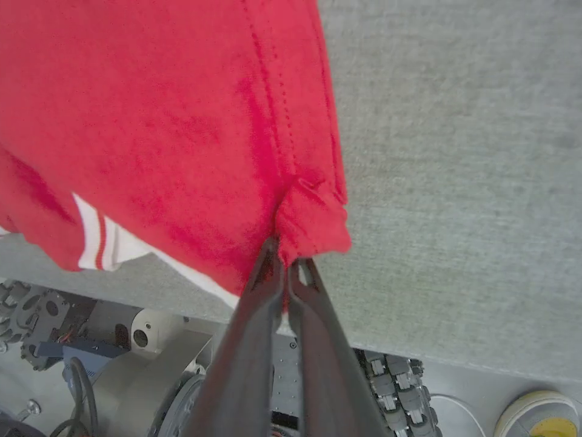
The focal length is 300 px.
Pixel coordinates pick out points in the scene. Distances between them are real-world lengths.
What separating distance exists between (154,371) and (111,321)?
0.599 feet

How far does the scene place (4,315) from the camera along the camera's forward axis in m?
0.411

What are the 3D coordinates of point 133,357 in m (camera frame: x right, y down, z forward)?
(-0.191, 0.170, 0.350)

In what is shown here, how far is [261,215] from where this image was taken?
114mm

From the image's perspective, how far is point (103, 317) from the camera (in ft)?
1.499

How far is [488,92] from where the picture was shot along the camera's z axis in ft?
0.308

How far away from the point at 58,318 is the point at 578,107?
0.590 meters

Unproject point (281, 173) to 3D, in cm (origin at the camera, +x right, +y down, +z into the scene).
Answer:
(-0.3, -1.7, 11.1)

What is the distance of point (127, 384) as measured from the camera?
1.014 feet

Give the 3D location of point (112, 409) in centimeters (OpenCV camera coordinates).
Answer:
(-18.3, 19.7, 29.1)

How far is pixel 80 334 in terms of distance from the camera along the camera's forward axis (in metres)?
0.469

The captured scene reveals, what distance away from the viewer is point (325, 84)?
0.104 m

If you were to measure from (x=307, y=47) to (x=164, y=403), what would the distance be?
13.74 inches

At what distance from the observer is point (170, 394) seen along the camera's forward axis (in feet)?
1.021

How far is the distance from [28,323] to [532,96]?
642 millimetres

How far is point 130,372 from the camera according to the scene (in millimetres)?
324
